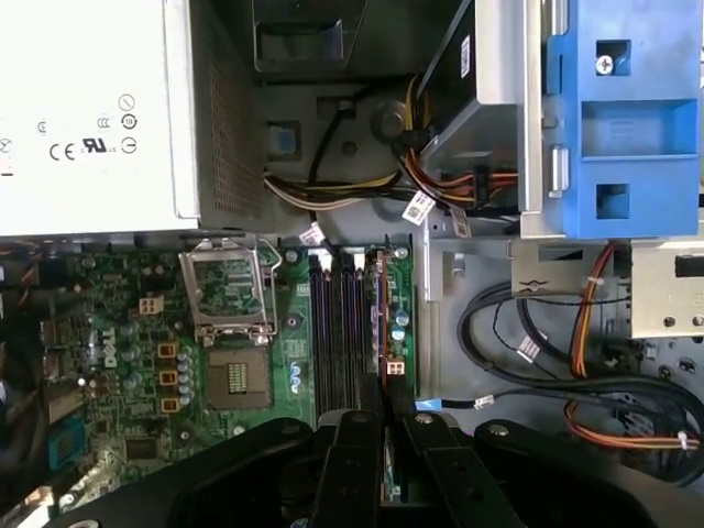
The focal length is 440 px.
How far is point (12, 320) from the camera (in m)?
0.216
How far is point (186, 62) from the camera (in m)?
0.139
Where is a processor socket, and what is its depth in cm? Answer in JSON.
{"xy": [233, 380], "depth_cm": 29.0}
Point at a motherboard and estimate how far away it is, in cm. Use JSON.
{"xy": [121, 362], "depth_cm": 28.8}
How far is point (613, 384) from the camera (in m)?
0.265
